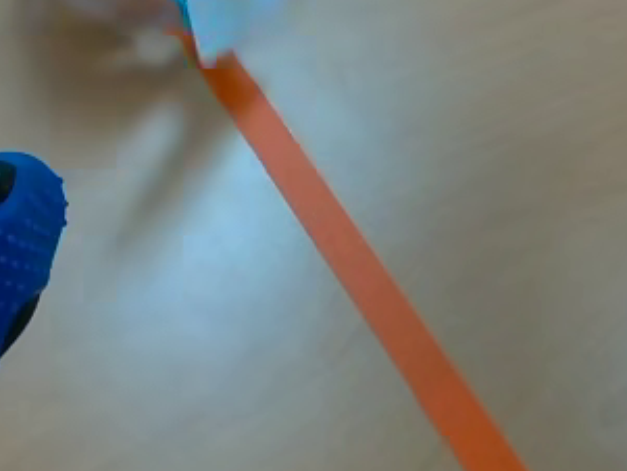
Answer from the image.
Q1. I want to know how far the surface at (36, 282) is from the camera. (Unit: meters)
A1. about 0.108m

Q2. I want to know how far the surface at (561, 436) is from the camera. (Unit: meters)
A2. about 0.311m

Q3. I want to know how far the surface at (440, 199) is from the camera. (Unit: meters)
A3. about 0.350m

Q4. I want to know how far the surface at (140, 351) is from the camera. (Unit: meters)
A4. about 0.299m

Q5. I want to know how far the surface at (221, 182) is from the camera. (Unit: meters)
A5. about 0.337m

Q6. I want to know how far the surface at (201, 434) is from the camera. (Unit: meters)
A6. about 0.290m

